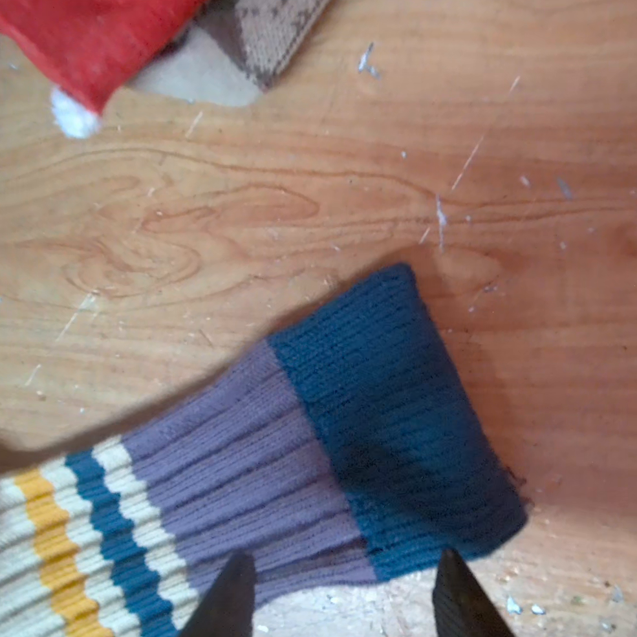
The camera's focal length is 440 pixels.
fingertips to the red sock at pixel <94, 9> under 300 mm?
yes

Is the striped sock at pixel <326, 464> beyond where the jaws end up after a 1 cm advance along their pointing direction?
yes

